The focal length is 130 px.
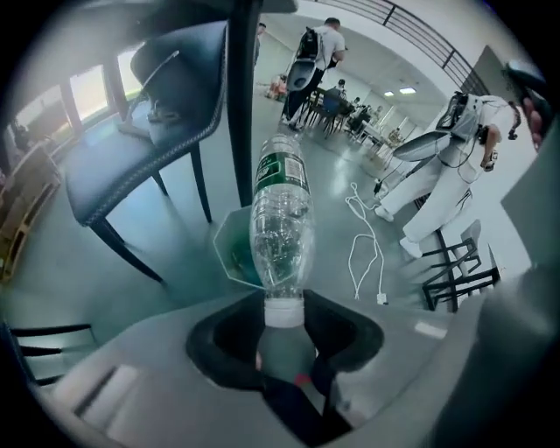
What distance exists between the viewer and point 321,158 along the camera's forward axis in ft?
4.141

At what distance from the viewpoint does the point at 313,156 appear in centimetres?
124.0

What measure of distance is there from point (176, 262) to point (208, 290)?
0.617 feet

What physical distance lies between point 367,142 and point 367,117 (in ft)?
5.036

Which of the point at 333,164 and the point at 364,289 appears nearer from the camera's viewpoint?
the point at 364,289

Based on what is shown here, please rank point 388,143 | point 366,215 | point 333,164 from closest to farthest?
point 366,215 < point 333,164 < point 388,143

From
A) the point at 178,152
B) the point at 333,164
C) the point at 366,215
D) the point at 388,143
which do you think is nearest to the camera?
the point at 178,152

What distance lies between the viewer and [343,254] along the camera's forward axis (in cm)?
71.7

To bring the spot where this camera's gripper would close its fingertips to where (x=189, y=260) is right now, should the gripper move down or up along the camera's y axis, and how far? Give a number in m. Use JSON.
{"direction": "down", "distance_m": 0.090}

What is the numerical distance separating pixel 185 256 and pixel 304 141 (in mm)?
1618

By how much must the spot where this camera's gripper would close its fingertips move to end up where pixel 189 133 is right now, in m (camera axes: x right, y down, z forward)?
(-0.229, -0.277, 0.130)

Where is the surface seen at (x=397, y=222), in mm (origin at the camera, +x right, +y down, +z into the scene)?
(1190, -43, 1109)

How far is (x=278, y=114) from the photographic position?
6.051 feet

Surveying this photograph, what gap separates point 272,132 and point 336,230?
1.297 m

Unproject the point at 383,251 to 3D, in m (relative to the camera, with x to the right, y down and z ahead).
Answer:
(0.749, 0.183, 0.829)

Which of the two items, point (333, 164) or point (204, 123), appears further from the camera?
point (333, 164)

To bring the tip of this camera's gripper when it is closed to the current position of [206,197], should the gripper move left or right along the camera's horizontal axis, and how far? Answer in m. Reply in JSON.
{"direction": "left", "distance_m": 0.304}

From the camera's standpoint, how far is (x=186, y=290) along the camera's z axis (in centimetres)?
43.2

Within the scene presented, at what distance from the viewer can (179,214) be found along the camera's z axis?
1.873 ft

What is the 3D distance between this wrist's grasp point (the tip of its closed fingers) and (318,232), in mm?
666

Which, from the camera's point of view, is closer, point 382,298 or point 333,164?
point 382,298

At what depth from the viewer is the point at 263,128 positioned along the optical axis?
1.335 meters

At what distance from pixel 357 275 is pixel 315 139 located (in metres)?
1.683

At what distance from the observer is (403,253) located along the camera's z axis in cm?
90.3

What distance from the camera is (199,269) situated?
48.7cm

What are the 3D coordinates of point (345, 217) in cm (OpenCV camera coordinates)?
(44.5, -6.6, 87.9)

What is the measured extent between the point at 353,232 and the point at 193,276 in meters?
0.927
